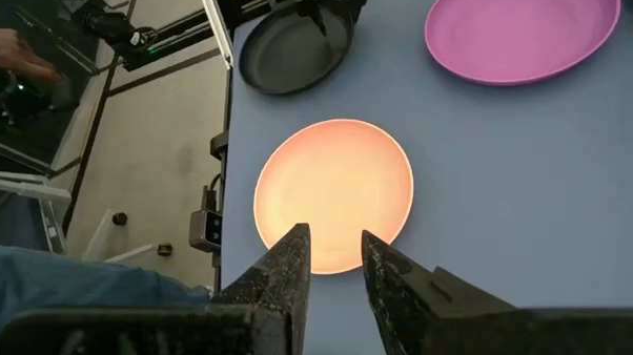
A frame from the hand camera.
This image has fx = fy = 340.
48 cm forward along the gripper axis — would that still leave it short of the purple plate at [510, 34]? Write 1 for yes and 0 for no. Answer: 0
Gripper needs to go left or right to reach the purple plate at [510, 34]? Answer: right
